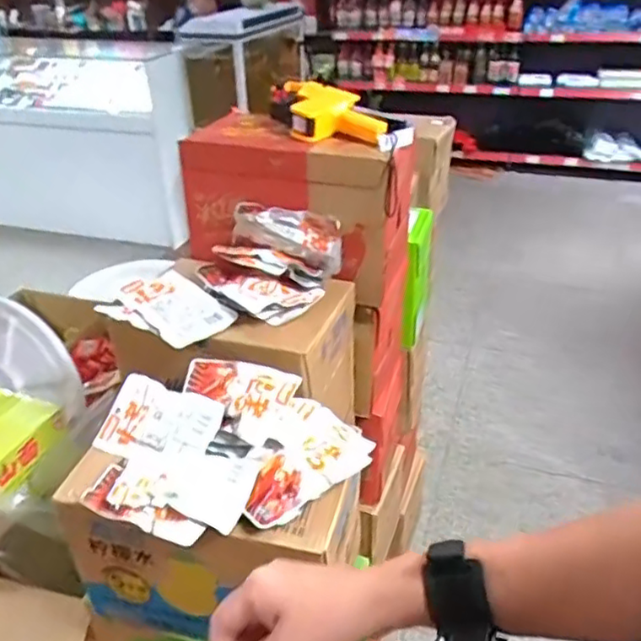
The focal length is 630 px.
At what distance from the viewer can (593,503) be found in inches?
65.04

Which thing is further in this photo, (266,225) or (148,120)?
(148,120)

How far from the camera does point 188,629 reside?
2.505 ft

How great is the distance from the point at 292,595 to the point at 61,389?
923 millimetres

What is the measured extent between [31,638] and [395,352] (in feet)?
2.33

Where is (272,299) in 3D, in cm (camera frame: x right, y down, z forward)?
(-6.1, -2.6, 80.3)

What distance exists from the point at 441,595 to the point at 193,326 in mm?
492

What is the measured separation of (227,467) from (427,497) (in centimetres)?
114.5

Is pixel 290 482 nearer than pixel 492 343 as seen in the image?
Yes

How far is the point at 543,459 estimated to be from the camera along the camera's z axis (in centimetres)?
179.5

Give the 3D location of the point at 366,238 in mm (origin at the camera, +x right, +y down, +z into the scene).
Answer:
(64, -114, 872)

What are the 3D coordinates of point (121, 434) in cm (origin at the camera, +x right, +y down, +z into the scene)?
(-23.8, 13.6, 75.1)

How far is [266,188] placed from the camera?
88.2 centimetres

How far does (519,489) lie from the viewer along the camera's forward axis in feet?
5.63

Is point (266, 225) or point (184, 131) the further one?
point (184, 131)

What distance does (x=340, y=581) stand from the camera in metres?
0.41

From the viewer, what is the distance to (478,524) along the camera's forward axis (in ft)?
5.53

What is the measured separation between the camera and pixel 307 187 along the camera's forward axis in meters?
0.86

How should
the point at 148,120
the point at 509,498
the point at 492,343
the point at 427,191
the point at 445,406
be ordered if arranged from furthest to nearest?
the point at 148,120 → the point at 492,343 → the point at 445,406 → the point at 509,498 → the point at 427,191

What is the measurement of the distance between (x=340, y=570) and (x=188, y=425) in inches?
13.88

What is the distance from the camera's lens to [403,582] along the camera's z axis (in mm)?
394

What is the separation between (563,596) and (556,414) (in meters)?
1.72

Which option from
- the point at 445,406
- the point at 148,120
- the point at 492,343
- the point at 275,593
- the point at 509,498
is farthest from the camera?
the point at 148,120
